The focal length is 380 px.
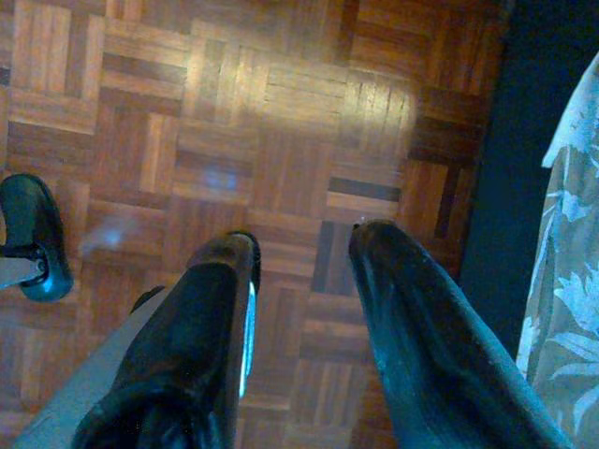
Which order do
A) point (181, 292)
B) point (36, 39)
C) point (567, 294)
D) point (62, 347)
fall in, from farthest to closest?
1. point (62, 347)
2. point (36, 39)
3. point (567, 294)
4. point (181, 292)

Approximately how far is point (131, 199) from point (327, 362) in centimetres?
47.0

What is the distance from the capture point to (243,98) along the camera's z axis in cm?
62.2

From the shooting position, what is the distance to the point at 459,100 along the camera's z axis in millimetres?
658

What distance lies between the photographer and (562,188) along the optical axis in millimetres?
415

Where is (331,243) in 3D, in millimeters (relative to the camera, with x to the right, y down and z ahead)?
(60, 40, 684)

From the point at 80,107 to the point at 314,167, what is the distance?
394 millimetres

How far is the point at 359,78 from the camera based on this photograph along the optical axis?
636mm

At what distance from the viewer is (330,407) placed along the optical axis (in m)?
0.752

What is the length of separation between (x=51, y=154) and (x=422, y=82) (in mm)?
631

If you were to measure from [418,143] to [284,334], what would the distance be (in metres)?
0.430

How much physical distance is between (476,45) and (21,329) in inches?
36.50

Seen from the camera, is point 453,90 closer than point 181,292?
No

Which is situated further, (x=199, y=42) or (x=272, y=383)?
(x=272, y=383)

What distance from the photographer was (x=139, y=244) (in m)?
0.644

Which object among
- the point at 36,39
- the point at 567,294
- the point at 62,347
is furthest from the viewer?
the point at 62,347

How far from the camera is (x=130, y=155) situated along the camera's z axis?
2.033 feet

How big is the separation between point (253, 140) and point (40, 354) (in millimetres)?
530

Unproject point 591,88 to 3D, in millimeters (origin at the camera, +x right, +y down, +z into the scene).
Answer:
(306, -140, 390)

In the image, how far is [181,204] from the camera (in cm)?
64.0

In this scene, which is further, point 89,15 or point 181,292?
point 89,15

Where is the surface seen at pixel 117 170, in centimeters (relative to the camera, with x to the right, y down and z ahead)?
(-30.0, -8.5, 62.1)

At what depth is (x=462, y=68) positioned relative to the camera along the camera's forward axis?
647mm
